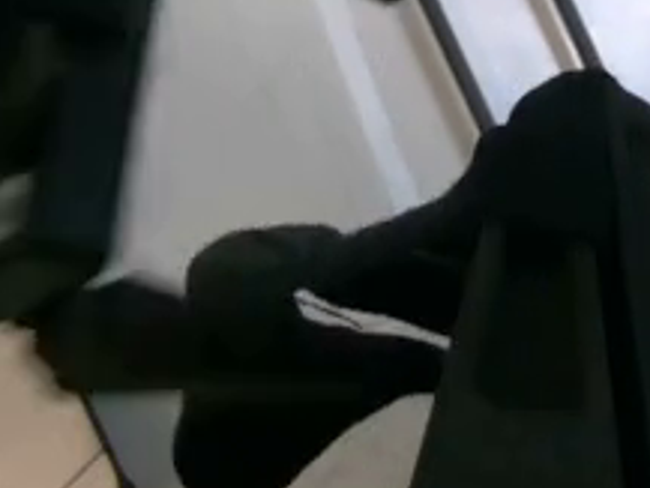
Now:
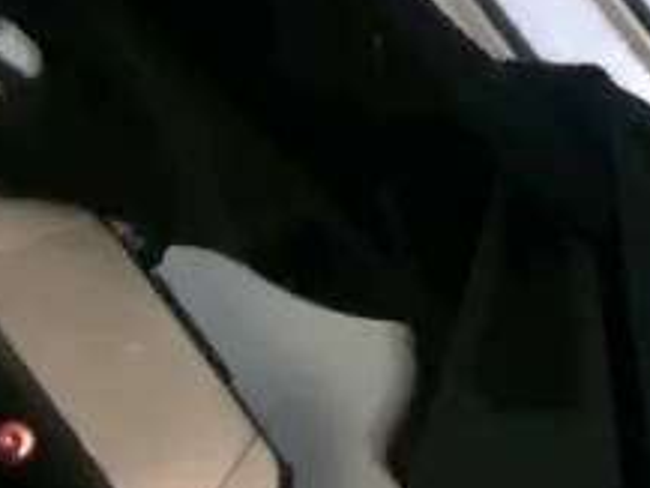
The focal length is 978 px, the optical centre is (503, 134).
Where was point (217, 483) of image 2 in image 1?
out of view
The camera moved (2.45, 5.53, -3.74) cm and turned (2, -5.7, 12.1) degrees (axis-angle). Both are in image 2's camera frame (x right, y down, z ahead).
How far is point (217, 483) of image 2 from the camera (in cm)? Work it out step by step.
Same point in image 1: out of view, so can't triangulate
Estimated depth ≈ 62.2 cm
